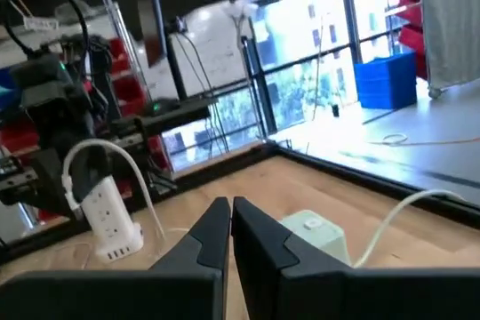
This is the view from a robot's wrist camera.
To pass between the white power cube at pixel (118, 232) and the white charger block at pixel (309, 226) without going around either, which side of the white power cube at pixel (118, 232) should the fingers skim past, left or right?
right
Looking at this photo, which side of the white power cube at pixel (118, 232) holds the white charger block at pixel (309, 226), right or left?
right
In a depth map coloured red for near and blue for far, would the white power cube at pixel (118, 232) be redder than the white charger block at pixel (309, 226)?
no
